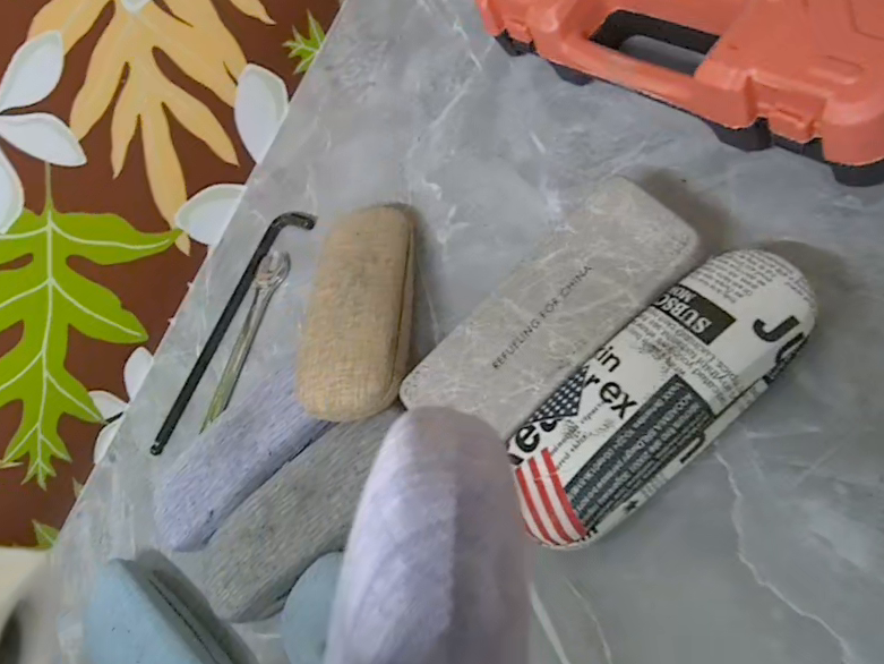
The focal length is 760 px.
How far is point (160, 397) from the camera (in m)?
0.600
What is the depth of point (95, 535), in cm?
58.1
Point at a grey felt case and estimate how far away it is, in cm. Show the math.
Location: (619, 244)
Edge pixels: (509, 274), (585, 357)
Size in pixels = √((585 - 509)² + (357 - 274)²) = 113 px
Actual size ≈ 6.0 cm
Distance from the camera = focal length × actual size / size in pixels = 760 × 6.0 / 113 = 40.4 cm
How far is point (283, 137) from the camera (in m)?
0.646
